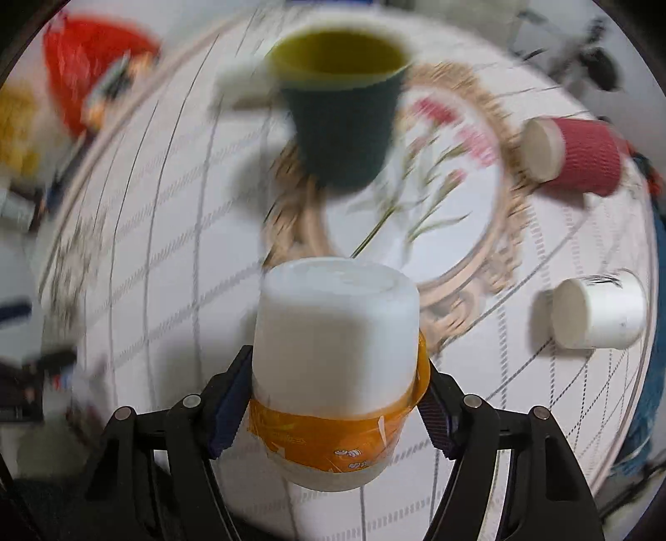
Report the depth value at the spot at x=194, y=376. Tell me briefly.

It's about 7.3 inches away.

Estimate how far from the lens the spot at x=119, y=310 is. Tell me briefly.

Its depth is about 7.9 inches.

Camera distance of the spot at x=133, y=402? Tell me briefly.

Somewhere near 7.2 inches.

Camera distance of the spot at x=508, y=230? Tell me briefly.

It's 7.4 inches away.

Assess if the spot at x=358, y=246 is at a larger distance from the camera than the spot at x=313, y=377.

yep

How far does the spot at x=430, y=124 lie from the point of view of this shot? Tell me briefly.

8.3 inches, roughly.

